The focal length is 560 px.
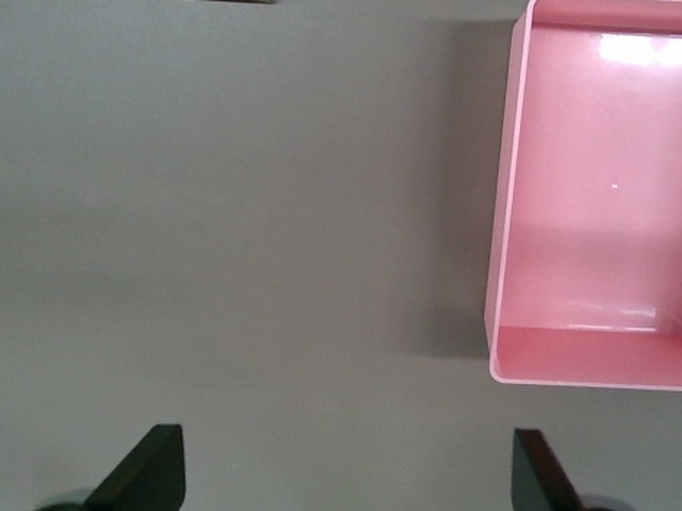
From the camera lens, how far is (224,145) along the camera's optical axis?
0.548 m

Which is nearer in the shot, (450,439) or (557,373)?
(557,373)

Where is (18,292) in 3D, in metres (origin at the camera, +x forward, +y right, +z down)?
(0.616, -0.337, 0.038)

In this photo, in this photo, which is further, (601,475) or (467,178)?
(601,475)

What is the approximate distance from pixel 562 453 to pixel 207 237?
1.486ft

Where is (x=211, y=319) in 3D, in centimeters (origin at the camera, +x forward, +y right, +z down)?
(60.5, -13.5, 6.7)

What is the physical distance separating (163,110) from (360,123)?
188 millimetres

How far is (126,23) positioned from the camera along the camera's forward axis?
20.66 inches

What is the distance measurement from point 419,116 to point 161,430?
16.96 inches

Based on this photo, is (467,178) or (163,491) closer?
(163,491)

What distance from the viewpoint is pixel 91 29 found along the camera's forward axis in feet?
1.737

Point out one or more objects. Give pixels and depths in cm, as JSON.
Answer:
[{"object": "bin", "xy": [633, 207], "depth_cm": 52.4}]

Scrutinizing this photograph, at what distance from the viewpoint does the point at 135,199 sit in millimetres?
574

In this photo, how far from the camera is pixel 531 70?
1.632 ft

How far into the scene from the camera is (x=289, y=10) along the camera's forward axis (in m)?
0.507

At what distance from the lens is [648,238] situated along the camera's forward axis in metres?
0.532

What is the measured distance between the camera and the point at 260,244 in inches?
22.62

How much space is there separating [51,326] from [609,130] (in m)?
0.606
